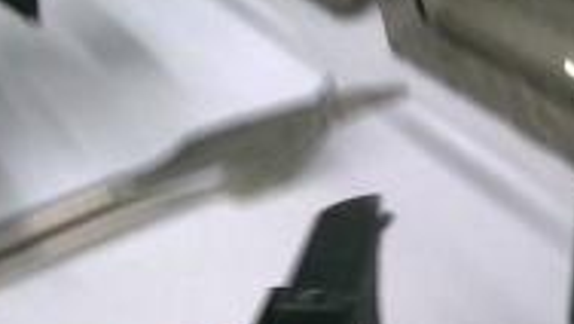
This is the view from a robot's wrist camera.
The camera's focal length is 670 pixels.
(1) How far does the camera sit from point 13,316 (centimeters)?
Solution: approximately 26.7cm
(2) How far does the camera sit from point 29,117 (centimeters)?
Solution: approximately 34.8cm
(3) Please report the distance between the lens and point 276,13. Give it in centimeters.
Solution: approximately 35.0cm
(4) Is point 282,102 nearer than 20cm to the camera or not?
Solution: no
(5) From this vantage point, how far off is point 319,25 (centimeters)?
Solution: approximately 33.4cm
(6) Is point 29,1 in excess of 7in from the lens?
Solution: yes
